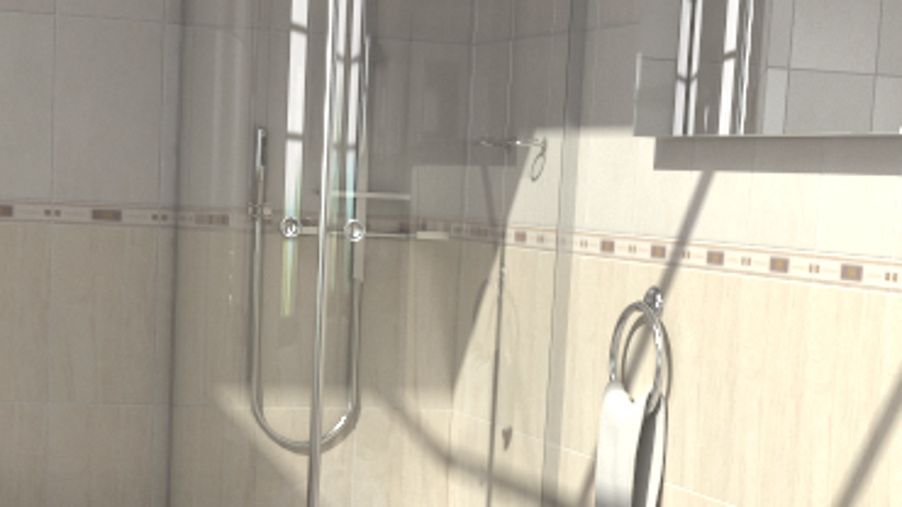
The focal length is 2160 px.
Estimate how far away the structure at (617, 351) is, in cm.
516.1
